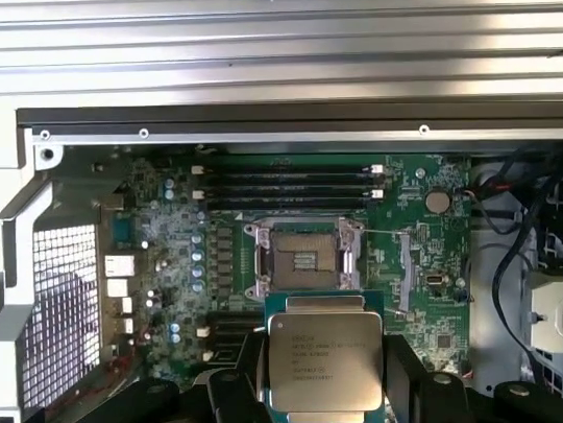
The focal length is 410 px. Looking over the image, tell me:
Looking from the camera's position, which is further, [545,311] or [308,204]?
[308,204]

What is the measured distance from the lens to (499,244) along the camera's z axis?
1.186 ft

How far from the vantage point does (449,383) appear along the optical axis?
98mm

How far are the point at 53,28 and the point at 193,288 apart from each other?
0.893 ft

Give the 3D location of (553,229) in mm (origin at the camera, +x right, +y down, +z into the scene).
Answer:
(213, 14, 312)

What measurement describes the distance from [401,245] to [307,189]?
0.313 ft

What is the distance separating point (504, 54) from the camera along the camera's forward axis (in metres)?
0.364

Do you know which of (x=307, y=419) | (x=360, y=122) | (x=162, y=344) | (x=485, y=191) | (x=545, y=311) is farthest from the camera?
(x=162, y=344)

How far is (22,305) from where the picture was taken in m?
0.225

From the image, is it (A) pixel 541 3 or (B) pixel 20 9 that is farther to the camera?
(B) pixel 20 9

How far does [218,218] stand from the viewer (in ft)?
1.176

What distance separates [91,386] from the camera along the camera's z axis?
0.304 meters

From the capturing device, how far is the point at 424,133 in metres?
0.199

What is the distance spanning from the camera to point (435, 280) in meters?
0.338

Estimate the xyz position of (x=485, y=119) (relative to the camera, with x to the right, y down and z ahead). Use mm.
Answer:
(99, -45, 196)

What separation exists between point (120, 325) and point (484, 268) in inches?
12.69

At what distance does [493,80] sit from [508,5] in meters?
0.068

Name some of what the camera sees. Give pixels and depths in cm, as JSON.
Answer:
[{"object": "open socket", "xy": [308, 259], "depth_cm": 34.9}, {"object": "cpu", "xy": [323, 366], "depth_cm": 13.5}]
